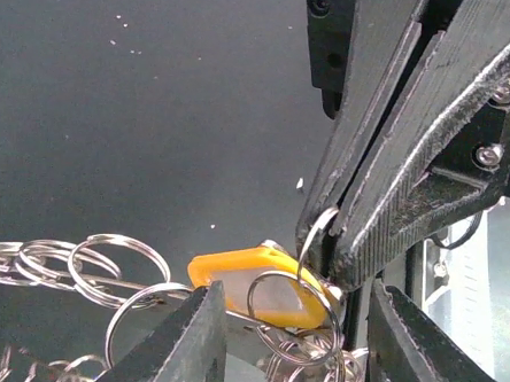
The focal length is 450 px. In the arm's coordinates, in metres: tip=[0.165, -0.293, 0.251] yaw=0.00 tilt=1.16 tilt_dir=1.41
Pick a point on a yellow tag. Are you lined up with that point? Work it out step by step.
Yellow tag: at (247, 274)
Spot straight below the gripper: (278, 329)
Error right in the image ≈ -0.010 m
Error up in the image ≈ 0.010 m
Image right, in the arm's axes = (cos(yaw), sin(yaw)) = (cos(0.00), sin(0.00)) = (1.000, 0.000)
Image up, in the arm's axes = (-sin(yaw), cos(yaw)) = (0.000, 1.000)
Move = error right × image right + error up × image up = -0.010 × (1.000, 0.000) + 0.010 × (0.000, 1.000) = (-0.010, 0.010) m
Target = tip + move = (0.165, -0.293) + (-0.010, 0.010) = (0.155, -0.283) m
Distance to move = √((-0.010)² + 0.010²) = 0.014 m
Lined up (within 0.02 m)? 0.014 < 0.02, so yes
